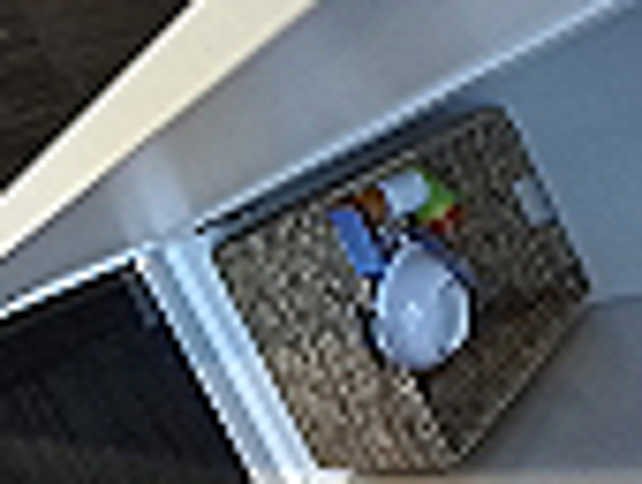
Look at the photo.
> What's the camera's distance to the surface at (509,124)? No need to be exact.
Close to 101 cm.
